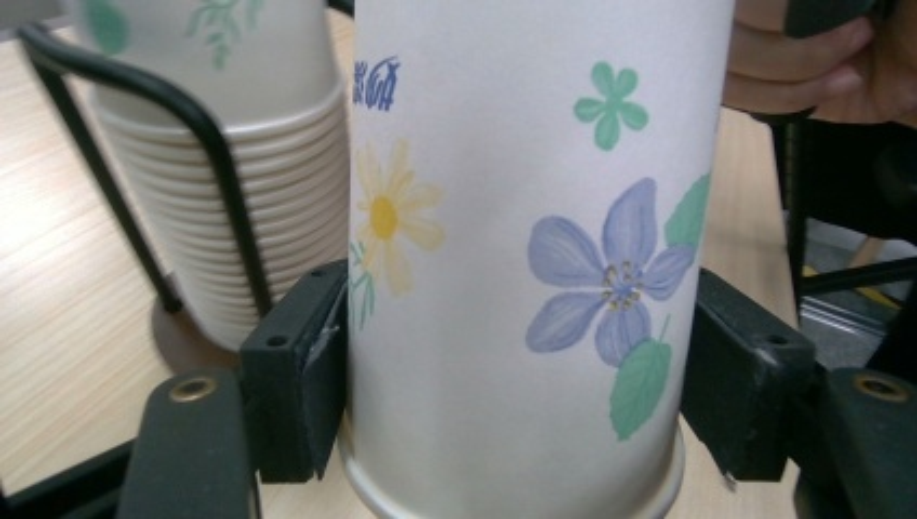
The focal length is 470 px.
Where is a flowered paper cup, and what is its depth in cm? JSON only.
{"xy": [537, 104], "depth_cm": 4.8}
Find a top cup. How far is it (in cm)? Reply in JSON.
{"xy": [243, 50], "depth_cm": 11.4}
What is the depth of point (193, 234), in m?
0.146
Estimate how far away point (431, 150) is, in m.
0.051
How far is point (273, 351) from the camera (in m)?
0.065
